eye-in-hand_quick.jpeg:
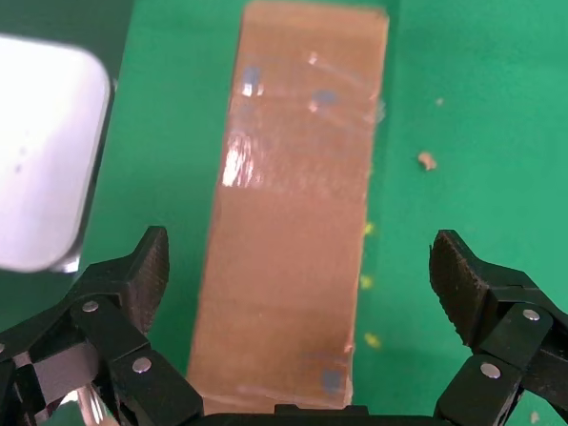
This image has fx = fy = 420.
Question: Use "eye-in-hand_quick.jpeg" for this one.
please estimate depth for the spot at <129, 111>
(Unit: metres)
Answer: about 0.418 meters

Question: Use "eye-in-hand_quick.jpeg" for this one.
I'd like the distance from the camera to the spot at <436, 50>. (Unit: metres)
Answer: about 0.394 meters

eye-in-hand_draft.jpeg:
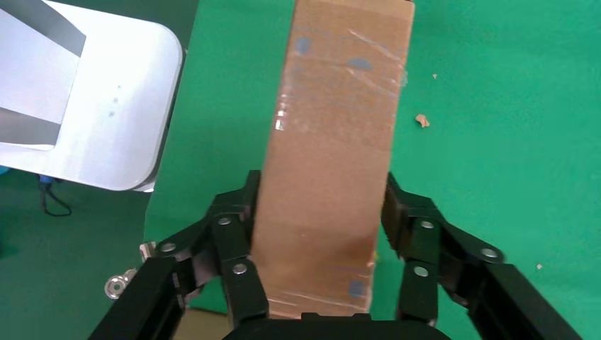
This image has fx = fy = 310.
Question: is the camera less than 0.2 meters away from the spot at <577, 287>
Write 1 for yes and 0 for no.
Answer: 0

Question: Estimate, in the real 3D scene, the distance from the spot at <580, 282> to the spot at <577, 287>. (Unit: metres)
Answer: about 0.006 meters

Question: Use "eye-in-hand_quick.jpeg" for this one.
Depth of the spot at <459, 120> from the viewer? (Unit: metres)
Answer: about 0.382 meters

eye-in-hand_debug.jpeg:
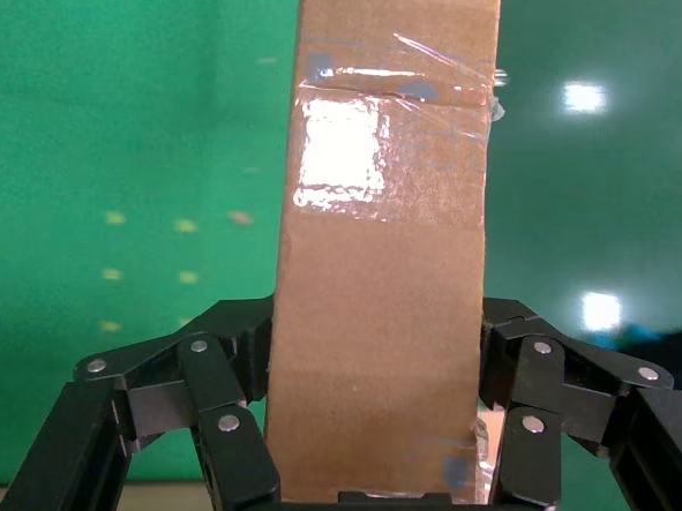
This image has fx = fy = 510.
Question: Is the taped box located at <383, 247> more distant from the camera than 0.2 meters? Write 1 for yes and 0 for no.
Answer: 0

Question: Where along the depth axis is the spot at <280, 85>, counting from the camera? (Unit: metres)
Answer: about 0.608 meters

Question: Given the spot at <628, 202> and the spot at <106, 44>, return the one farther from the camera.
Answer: the spot at <628, 202>

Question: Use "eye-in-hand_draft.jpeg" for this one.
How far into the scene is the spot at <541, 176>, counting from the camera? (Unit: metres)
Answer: about 0.345 meters

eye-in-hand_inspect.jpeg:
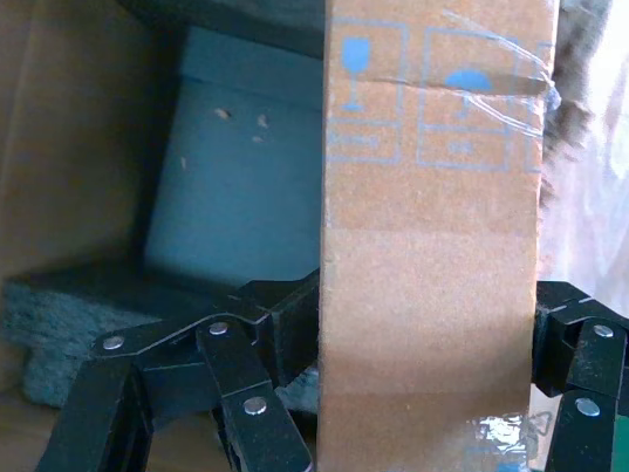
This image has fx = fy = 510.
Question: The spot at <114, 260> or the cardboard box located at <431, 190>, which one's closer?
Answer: the cardboard box located at <431, 190>

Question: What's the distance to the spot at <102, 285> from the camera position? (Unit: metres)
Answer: about 0.416 meters

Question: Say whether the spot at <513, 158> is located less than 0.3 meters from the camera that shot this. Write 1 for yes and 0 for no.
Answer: 1

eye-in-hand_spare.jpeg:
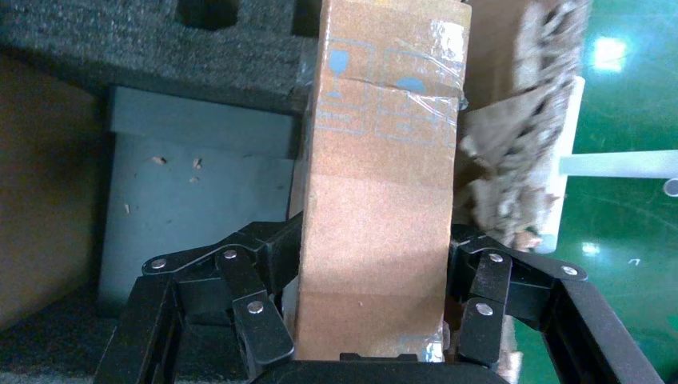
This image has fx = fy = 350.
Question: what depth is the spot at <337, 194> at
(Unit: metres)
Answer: about 0.118 meters

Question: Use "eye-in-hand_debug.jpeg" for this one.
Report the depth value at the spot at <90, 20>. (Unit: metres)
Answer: about 0.577 meters

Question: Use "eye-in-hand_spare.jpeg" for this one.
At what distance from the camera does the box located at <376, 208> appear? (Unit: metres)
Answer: about 0.120 meters

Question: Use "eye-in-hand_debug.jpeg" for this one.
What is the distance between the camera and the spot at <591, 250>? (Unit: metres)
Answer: about 0.673 meters

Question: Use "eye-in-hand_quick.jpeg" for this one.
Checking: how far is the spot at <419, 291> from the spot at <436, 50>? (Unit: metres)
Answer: about 0.225 meters

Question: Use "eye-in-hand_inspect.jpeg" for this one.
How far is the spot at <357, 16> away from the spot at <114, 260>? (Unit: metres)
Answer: about 0.423 meters

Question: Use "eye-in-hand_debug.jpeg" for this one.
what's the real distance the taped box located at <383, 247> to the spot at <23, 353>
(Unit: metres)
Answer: about 0.488 meters

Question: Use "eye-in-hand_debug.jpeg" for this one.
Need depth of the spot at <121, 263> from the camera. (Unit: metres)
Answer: about 0.521 meters

